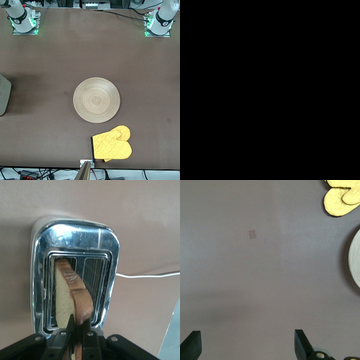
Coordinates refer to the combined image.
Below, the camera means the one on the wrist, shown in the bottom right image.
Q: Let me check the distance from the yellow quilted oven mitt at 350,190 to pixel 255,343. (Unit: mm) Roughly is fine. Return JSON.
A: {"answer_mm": 637}
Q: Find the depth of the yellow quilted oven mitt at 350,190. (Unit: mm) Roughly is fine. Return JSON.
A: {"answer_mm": 548}
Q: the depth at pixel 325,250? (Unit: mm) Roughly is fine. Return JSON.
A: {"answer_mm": 583}
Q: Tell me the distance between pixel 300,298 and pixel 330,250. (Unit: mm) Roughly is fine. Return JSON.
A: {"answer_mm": 202}
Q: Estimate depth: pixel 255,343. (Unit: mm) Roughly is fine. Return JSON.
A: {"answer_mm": 598}
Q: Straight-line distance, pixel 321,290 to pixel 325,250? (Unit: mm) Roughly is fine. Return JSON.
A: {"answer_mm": 143}
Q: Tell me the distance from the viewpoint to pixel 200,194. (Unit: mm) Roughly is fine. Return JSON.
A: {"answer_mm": 559}
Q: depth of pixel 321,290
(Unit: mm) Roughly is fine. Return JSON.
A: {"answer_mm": 592}
